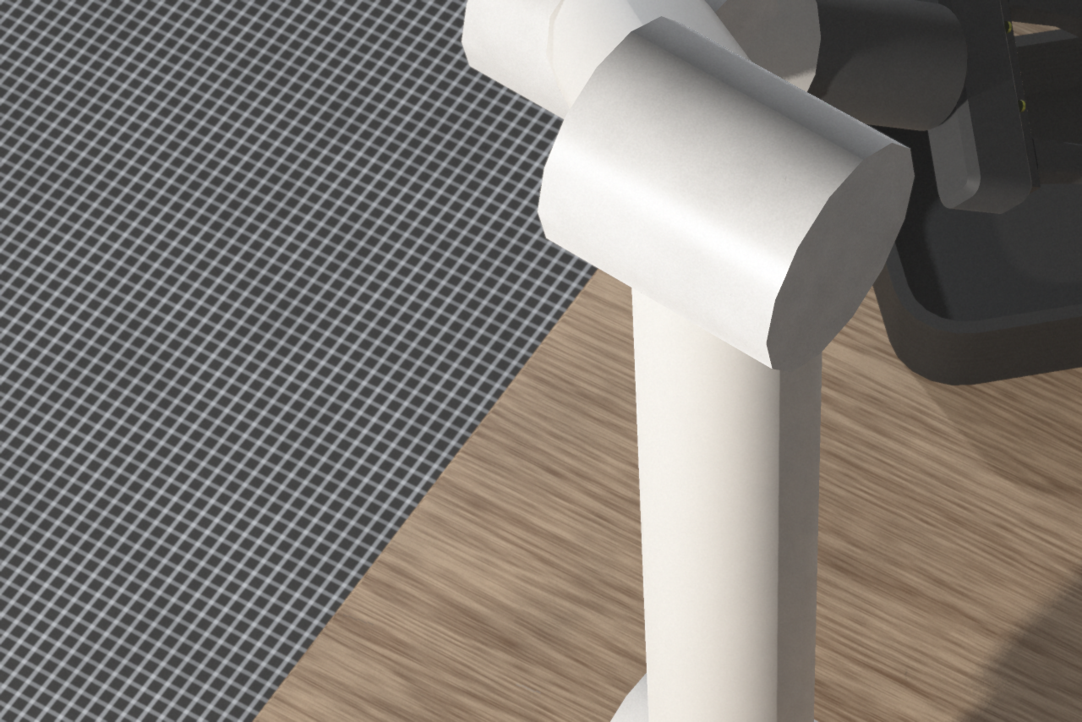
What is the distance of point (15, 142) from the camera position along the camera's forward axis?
331.5cm

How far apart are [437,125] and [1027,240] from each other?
1305mm

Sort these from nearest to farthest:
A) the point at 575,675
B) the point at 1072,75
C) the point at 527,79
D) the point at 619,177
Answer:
the point at 619,177
the point at 527,79
the point at 575,675
the point at 1072,75

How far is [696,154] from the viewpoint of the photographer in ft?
4.407

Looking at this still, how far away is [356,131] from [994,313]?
1341 mm

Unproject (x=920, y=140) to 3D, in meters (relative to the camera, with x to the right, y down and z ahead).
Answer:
(0.182, -0.106, 2.096)

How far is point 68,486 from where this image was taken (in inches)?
122.91

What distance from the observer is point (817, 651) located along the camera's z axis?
192.5 centimetres

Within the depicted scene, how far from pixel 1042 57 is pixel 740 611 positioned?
0.635m

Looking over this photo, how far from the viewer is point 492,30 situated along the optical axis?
1621 mm

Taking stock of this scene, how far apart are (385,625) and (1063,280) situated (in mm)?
367

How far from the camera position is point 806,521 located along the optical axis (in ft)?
4.939

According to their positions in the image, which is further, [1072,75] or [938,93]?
[1072,75]

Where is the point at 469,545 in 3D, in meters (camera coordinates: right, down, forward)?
(-0.032, 0.083, 1.961)

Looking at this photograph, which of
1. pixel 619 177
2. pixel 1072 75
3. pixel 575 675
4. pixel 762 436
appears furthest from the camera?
pixel 1072 75

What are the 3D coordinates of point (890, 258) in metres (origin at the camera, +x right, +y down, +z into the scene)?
(0.161, -0.047, 2.006)

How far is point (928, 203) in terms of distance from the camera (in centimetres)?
207.3

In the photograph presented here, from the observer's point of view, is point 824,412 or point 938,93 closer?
point 938,93

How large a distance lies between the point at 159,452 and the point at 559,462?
46.65 inches

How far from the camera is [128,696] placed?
3.014 metres

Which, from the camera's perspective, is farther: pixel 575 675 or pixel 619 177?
pixel 575 675

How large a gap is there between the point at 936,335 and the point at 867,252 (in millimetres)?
609

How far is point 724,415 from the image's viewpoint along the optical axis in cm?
142.8
